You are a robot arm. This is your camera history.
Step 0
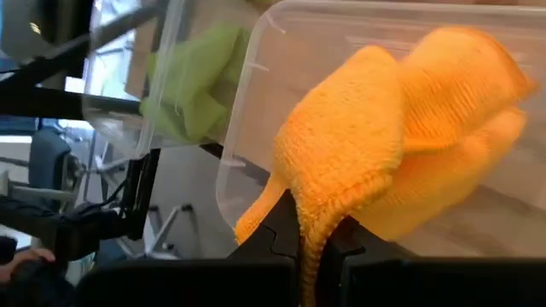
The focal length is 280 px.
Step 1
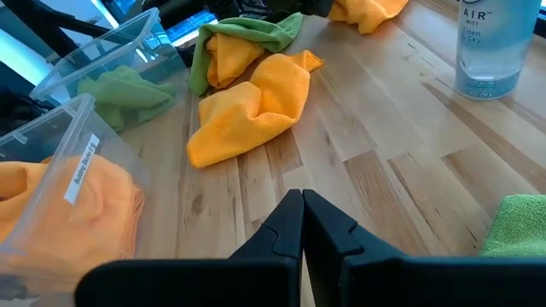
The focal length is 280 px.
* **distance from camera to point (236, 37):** 52.5 centimetres
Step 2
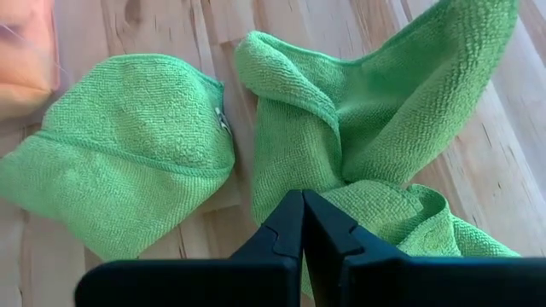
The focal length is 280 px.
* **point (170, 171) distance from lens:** 17.9 centimetres
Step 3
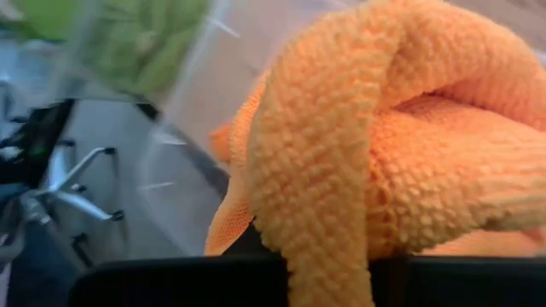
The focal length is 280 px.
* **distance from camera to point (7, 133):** 49.3 centimetres
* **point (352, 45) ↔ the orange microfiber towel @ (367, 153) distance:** 2.5 centimetres
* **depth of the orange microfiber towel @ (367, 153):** 6.0 centimetres
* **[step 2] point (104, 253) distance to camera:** 18.2 centimetres
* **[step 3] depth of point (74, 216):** 152.3 centimetres
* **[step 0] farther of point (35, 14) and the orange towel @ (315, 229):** point (35, 14)
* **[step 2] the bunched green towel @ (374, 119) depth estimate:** 17.6 centimetres
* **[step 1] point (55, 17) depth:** 57.6 centimetres
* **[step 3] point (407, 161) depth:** 6.3 centimetres
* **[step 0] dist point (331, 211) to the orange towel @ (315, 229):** 0.7 centimetres
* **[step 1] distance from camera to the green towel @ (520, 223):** 20.1 centimetres
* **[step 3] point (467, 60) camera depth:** 7.0 centimetres
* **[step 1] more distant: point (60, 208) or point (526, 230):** point (60, 208)
